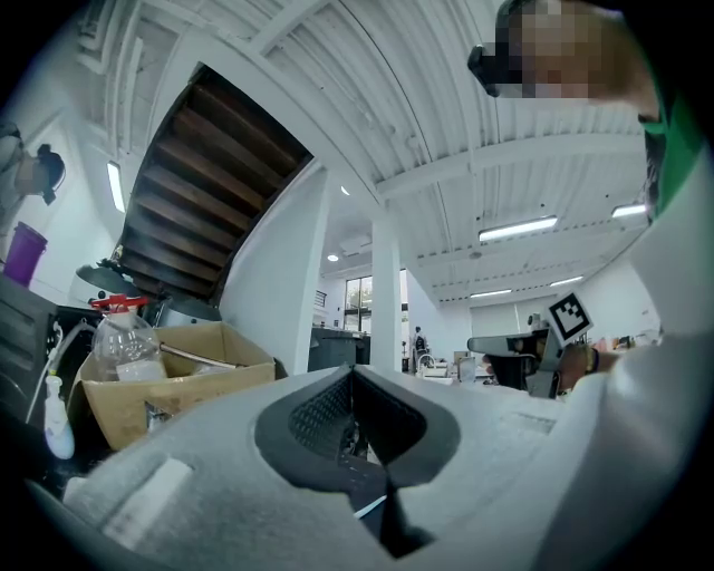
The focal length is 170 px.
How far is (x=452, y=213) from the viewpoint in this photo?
2.09 metres

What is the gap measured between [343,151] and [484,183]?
1701 mm

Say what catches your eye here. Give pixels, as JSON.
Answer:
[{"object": "toothbrush", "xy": [368, 507]}]

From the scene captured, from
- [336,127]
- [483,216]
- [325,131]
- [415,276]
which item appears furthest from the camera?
[415,276]

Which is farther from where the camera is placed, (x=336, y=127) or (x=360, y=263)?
(x=360, y=263)

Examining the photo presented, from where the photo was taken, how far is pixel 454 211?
2.05 metres

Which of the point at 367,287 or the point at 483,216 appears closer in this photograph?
the point at 483,216

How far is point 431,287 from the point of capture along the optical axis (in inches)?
180.92

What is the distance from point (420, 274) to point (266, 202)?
3.20 metres

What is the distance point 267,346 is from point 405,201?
2.15 metres

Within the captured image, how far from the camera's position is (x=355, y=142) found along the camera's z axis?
1.33 m

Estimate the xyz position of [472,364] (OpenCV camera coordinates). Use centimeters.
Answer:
(389.6, 269.1, 458.5)

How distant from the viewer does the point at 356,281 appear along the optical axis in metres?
6.61

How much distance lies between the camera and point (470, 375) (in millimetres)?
4497

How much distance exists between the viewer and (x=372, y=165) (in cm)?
158.5

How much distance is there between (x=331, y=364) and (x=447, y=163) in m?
2.07

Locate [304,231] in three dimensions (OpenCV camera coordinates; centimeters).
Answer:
(-37.6, -38.6, 120.5)

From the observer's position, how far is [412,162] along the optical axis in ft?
4.88
